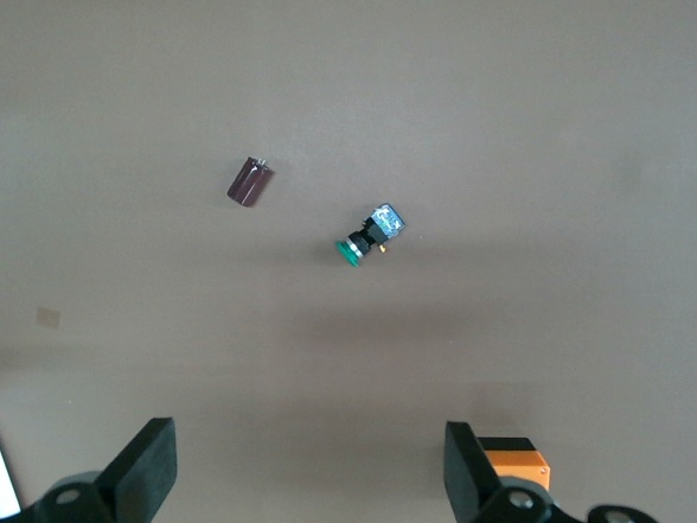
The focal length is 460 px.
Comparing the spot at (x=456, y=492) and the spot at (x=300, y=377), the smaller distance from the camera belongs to the spot at (x=456, y=492).
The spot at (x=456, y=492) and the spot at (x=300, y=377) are 0.467 metres apart.
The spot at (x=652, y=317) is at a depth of 0.556 metres.
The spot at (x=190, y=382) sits 0.585 metres from the camera.
